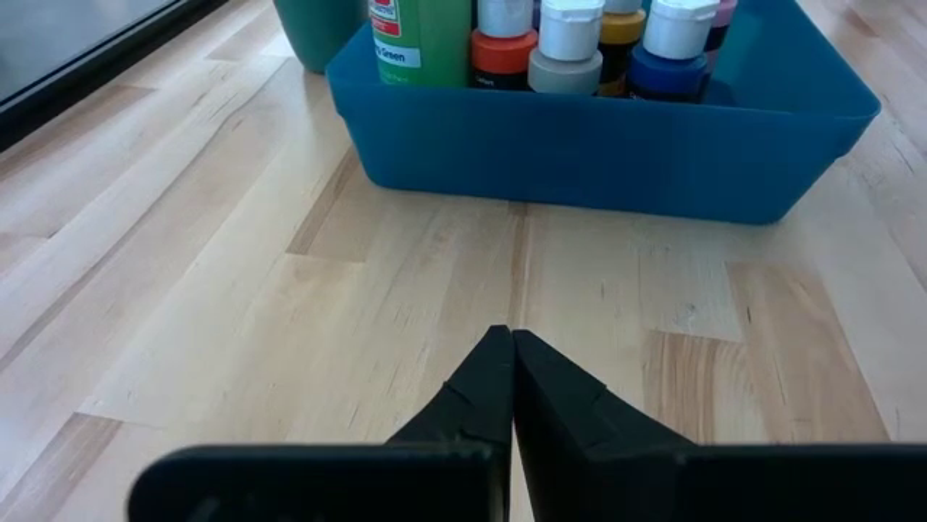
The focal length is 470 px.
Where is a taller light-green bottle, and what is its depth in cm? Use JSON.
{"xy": [420, 26], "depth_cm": 20.8}
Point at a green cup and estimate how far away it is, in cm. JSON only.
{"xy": [323, 22], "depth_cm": 35.1}
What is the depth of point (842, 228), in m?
0.246
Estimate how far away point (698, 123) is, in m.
0.204
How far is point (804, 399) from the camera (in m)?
0.182
